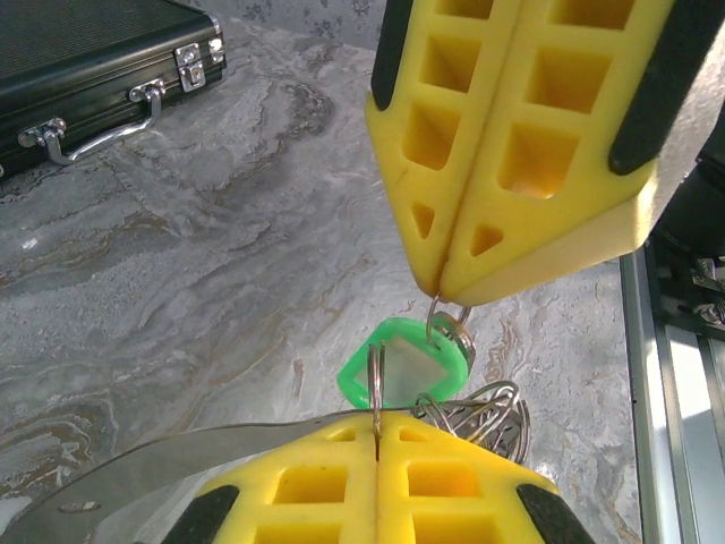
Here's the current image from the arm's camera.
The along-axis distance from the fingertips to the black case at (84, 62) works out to 0.313m.
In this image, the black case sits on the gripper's left.
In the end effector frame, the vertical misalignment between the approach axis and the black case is 0.072m up.
